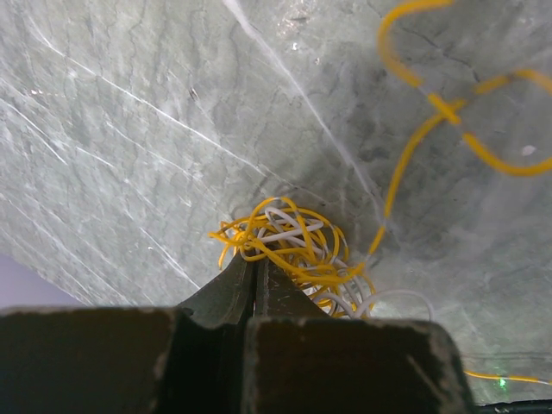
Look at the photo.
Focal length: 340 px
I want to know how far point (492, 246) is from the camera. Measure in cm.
11.0 cm
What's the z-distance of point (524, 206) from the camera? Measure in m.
0.096 m
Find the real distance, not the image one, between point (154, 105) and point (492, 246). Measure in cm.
12.7 cm
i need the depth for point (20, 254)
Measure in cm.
30.6 cm
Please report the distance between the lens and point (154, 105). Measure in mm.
124 mm
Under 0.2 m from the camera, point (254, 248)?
yes
